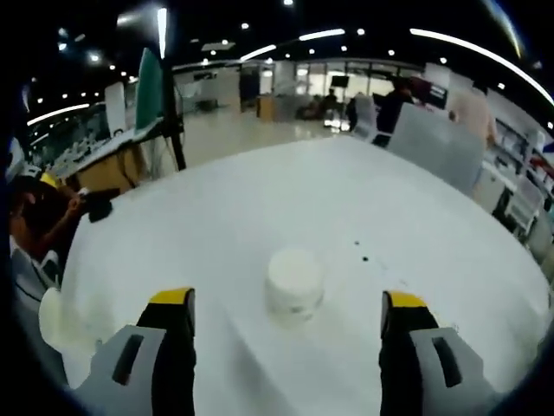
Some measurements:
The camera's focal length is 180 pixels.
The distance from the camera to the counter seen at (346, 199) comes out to 0.39 m.
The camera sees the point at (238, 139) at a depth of 3.51 m.
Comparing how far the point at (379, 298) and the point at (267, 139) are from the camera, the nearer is the point at (379, 298).
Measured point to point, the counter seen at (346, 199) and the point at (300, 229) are 0.14 m apart.
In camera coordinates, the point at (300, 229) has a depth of 0.31 m.
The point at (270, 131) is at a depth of 3.96 m.
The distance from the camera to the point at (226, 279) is 0.23 m.
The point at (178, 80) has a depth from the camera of 3.93 m.
